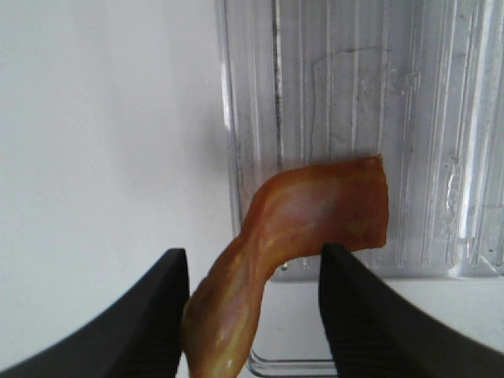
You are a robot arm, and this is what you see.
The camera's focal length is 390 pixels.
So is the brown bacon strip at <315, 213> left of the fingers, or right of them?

Right.

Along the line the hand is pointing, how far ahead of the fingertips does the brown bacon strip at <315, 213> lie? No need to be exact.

About 5cm.

